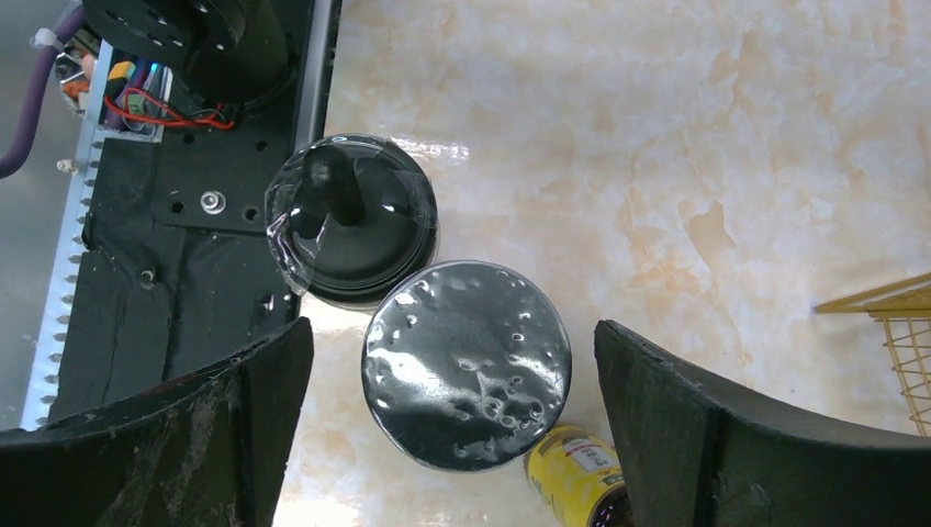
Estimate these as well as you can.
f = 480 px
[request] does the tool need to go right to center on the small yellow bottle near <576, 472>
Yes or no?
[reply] yes
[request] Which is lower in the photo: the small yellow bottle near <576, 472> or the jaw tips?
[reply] the small yellow bottle near <576, 472>
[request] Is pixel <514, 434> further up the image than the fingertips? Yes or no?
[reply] no
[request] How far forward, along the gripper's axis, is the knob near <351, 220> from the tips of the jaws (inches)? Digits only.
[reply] 1.3
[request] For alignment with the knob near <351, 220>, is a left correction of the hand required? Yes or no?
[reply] yes
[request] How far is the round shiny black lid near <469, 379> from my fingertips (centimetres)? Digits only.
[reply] 2.4
